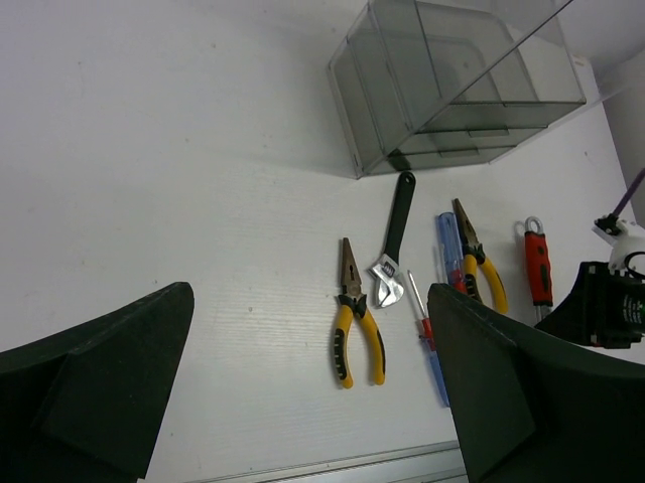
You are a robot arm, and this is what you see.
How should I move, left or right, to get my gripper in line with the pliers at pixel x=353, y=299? right
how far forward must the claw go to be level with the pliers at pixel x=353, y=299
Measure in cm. 14.4
